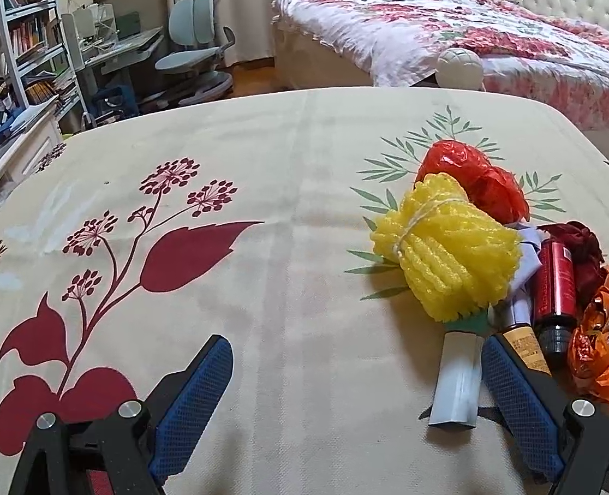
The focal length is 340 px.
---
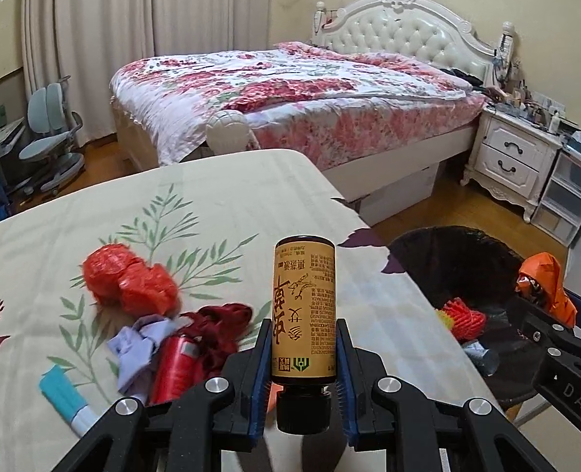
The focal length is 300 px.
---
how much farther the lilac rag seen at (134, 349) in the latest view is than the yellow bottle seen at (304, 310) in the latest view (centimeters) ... 5.3
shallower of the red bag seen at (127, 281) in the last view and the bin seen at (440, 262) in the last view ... red bag
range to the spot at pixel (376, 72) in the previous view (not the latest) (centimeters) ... 60.8
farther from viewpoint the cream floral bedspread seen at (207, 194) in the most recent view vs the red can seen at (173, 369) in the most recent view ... cream floral bedspread
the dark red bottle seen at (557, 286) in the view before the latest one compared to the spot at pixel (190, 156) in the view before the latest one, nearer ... dark red bottle seen at (557, 286) in the view before the latest one
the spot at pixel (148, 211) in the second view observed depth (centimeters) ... 29.5
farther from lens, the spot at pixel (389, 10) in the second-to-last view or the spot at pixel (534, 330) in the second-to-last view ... spot at pixel (389, 10) in the second-to-last view
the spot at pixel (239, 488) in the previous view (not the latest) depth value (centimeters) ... 11.0
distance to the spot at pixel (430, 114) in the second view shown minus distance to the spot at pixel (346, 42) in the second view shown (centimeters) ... -123.8
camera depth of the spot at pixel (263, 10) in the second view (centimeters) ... 258.5
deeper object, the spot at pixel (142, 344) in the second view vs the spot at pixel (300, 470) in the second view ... spot at pixel (142, 344) in the second view
